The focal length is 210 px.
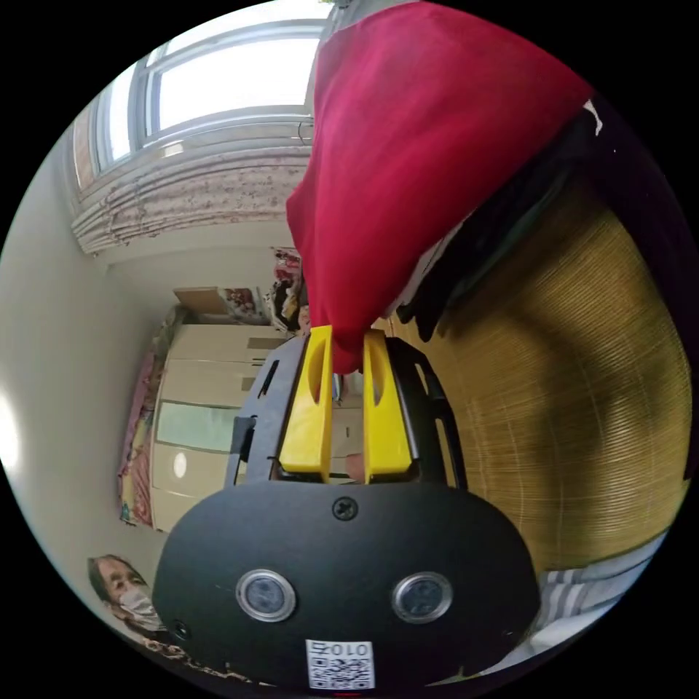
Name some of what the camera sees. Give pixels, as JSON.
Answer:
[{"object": "wardrobe", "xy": [212, 416]}, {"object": "red short sleeve", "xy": [415, 168]}, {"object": "woven straw mat", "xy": [582, 408]}]

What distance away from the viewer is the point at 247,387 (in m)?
2.216
